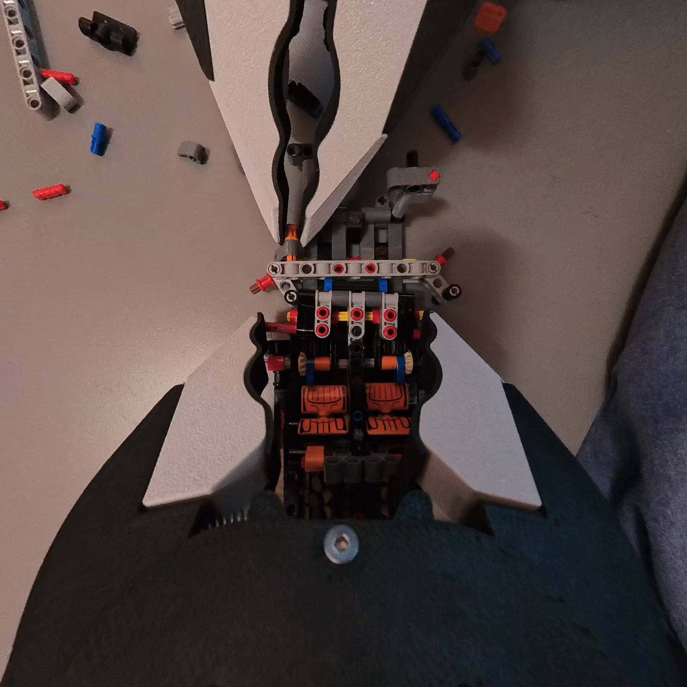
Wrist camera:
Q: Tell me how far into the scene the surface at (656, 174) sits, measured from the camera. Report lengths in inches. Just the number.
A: 7.3
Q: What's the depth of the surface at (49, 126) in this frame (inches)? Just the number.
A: 6.3
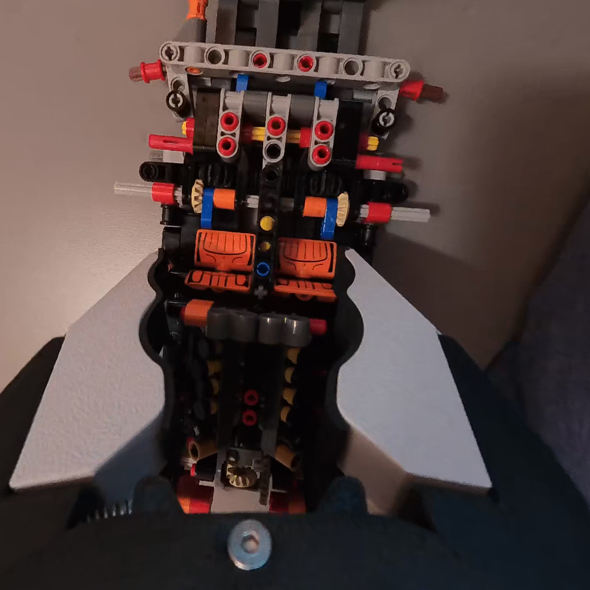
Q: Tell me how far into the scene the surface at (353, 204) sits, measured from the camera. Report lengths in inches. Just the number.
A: 5.3
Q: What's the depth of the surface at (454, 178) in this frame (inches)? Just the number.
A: 6.3
